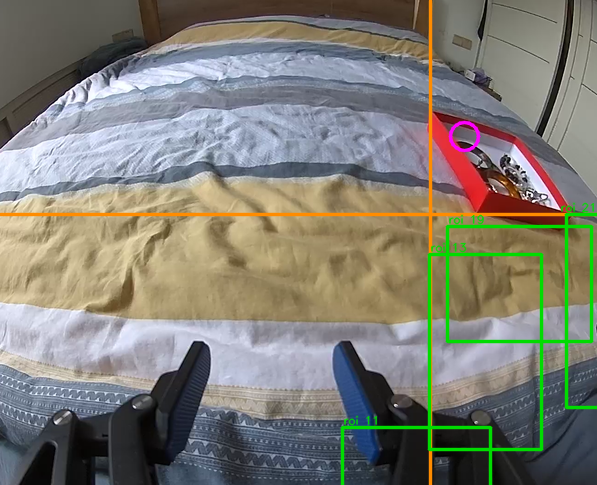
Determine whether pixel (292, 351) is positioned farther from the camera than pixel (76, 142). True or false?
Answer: False.
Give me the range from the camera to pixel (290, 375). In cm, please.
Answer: Approximately 15.7 centimeters.
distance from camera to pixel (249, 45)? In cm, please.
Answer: Approximately 95.3 centimeters.
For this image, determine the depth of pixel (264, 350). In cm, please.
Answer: Approximately 17.3 centimeters.
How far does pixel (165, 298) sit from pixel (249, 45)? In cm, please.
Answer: Approximately 115.0 centimeters.
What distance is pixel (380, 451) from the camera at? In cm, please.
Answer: Approximately 5.8 centimeters.
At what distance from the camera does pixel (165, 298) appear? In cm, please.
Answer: Approximately 19.2 centimeters.
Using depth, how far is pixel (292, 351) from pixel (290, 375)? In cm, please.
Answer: Approximately 1.8 centimeters.
